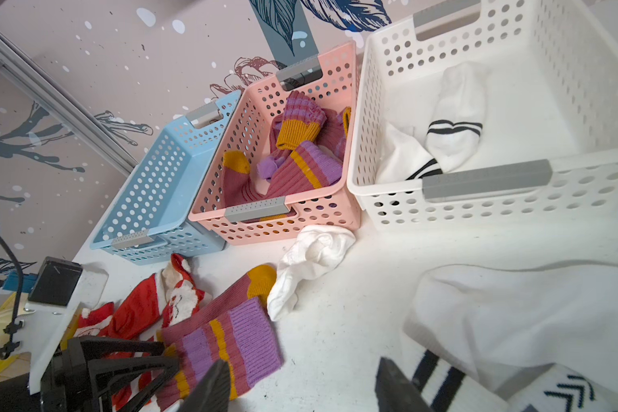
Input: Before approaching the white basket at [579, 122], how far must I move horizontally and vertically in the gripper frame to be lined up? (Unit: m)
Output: right by 0.266 m, then up by 0.048 m
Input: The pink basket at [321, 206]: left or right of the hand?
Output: right
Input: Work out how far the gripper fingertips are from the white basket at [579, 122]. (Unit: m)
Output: 0.343 m
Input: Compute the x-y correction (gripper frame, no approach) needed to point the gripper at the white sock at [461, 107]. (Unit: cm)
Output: right by 19.5 cm, then up by 5.3 cm
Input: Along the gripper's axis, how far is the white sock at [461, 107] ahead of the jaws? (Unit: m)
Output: 0.293 m
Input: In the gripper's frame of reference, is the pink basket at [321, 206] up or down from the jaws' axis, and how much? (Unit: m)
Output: down by 0.030 m
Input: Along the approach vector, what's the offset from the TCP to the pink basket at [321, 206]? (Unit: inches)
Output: 7.8 in
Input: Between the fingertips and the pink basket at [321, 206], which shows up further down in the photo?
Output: the fingertips
